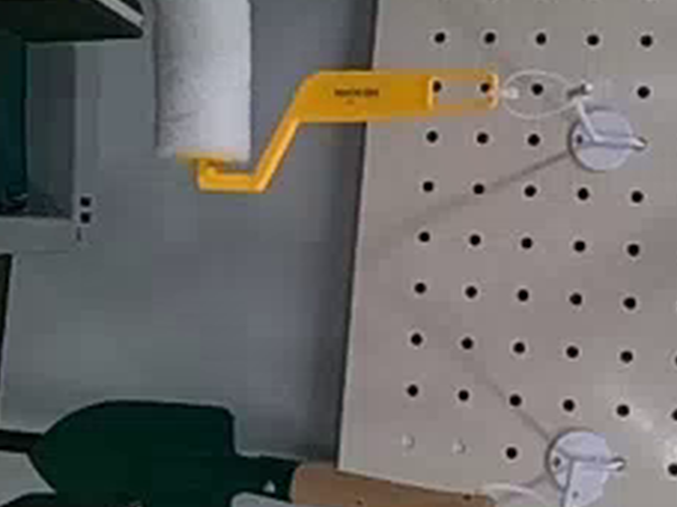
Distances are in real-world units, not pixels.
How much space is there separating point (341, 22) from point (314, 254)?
151 millimetres

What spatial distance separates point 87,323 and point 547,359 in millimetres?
308

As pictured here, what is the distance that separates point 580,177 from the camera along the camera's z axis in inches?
13.36

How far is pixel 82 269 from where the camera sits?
473 mm

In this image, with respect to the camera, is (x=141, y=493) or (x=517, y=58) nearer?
(x=141, y=493)

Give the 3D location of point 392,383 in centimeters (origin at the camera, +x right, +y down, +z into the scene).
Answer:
(3.1, 7.4, 36.5)

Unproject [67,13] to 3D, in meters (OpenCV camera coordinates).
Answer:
(-0.047, -0.043, 0.125)

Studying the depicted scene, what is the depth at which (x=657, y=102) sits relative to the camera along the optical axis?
32.9 centimetres

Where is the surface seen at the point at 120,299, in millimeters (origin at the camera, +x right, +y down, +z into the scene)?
(-142, 31, 462)

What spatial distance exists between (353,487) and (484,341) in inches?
4.51

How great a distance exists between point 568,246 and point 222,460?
0.205m

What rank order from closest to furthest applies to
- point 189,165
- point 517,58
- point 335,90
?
point 335,90 < point 517,58 < point 189,165

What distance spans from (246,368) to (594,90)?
0.273m

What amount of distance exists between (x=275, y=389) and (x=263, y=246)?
92 mm

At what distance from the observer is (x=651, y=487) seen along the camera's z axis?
0.316 meters

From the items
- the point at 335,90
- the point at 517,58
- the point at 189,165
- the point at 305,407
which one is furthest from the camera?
the point at 189,165

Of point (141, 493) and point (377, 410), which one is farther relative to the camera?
point (377, 410)

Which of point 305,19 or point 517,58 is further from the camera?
point 305,19

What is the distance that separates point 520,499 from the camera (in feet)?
1.109

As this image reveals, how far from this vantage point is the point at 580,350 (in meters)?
0.333

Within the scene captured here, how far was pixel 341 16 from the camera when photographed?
16.69 inches

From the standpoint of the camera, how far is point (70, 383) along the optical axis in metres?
0.470

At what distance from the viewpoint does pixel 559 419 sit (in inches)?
13.14
